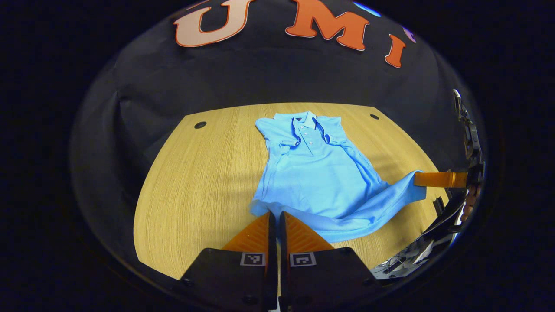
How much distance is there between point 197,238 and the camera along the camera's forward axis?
0.21 m

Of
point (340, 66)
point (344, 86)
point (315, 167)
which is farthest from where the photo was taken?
point (344, 86)

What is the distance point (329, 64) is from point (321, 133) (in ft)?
1.26

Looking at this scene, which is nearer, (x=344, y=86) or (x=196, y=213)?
(x=196, y=213)

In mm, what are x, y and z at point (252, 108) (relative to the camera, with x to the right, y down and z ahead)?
(-112, -273, 599)

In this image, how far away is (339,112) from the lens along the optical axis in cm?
58.7

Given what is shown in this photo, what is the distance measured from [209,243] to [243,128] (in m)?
0.42

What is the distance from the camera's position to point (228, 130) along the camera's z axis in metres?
0.48

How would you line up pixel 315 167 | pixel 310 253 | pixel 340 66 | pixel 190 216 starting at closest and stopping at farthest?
pixel 310 253 → pixel 190 216 → pixel 315 167 → pixel 340 66

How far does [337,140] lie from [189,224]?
48.2 cm

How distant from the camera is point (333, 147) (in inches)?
15.65

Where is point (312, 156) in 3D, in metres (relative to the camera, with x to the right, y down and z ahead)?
(0.101, -0.011, 0.372)

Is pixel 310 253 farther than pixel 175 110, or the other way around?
pixel 175 110

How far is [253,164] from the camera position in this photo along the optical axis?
0.36 meters

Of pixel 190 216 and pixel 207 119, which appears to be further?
pixel 207 119

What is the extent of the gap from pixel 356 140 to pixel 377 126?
0.767 feet

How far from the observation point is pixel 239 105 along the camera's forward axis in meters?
0.60

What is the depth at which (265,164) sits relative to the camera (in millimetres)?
357

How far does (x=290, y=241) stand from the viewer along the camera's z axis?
0.09 metres

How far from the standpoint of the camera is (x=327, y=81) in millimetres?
523

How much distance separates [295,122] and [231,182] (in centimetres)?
31.7

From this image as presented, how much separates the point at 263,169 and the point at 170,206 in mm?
273

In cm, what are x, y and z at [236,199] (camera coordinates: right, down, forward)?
(-8.8, 9.8, 28.5)
